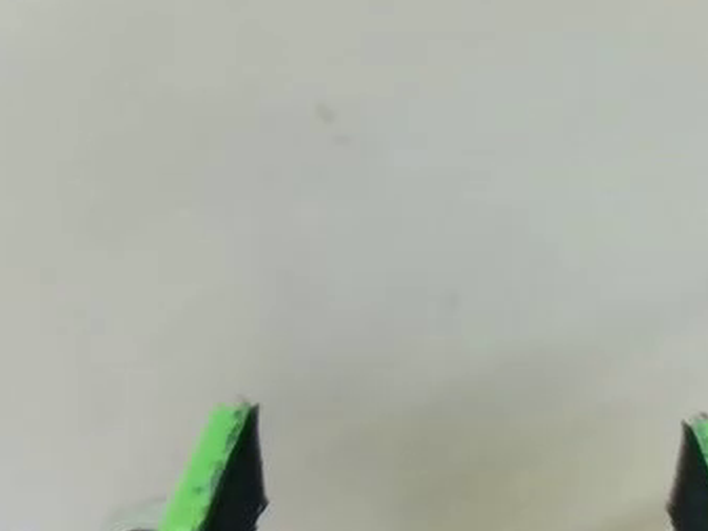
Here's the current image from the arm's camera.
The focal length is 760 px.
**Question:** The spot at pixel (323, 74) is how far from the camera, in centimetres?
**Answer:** I'd say 31.0 cm.

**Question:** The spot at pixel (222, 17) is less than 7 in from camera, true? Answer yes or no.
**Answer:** no

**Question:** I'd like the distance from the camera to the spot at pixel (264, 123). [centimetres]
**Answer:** Roughly 31.6 cm.

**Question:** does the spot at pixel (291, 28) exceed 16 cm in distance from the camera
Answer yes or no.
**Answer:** yes

